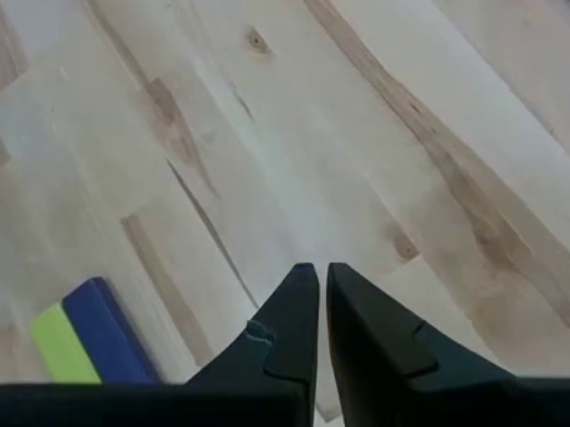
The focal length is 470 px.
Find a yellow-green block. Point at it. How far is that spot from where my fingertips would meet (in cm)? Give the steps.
Where the fingertips would meet: pixel (329, 288), depth ≈ 10.9 cm
Yellow-green block: pixel (67, 361), depth ≈ 25.6 cm
Forward = object depth - fingertip depth = 25.6 - 10.9 = 14.7 cm
Right of the fingertips ≈ -13.0 cm
Down from the fingertips ≈ 6.6 cm
Total distance = √(forward² + right² + down²) = √(14.7² + (-13.0)² + 6.6²) = 20.7 cm
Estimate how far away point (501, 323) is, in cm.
22.7
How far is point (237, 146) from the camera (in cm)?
27.1
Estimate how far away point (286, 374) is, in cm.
6.0
